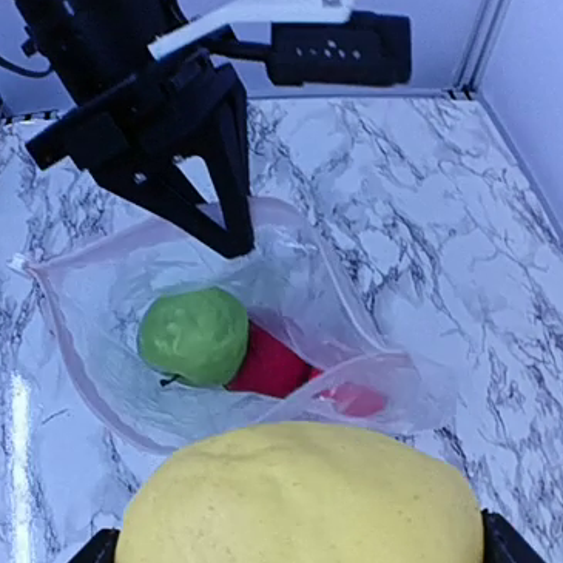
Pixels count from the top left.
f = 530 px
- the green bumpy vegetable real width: 3 in
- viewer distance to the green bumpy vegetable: 14 in
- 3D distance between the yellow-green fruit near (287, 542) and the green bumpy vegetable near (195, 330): 11 in
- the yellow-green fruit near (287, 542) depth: 3 in
